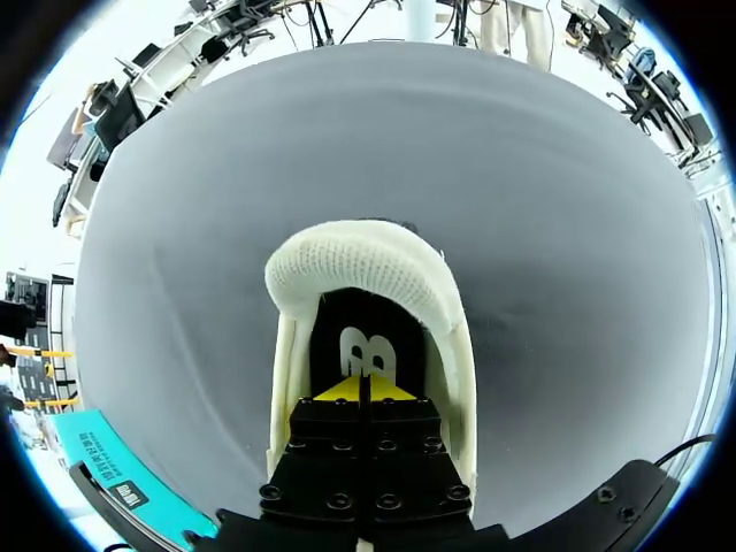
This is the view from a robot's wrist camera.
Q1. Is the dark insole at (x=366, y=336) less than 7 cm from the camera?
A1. No

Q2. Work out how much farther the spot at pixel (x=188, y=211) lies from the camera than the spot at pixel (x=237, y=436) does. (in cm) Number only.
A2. 4.1

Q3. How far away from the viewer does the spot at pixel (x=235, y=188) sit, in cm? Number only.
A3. 19.4

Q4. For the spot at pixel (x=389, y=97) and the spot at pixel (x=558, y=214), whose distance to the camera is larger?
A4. spot at pixel (x=389, y=97)

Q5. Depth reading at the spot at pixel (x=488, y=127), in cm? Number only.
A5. 16.9

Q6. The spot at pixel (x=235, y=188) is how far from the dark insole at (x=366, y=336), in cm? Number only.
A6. 18.7

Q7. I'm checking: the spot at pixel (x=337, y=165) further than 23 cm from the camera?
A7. No

